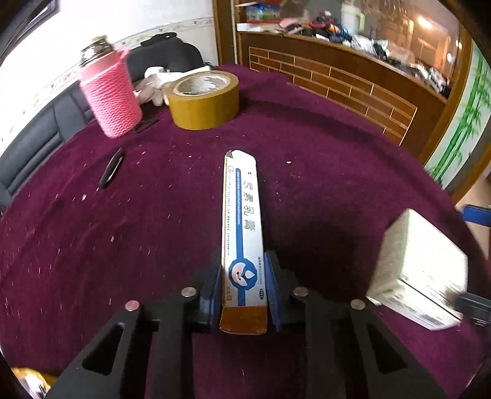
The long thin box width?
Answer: About 2.7 centimeters.
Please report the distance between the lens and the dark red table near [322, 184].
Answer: About 18.1 centimeters.
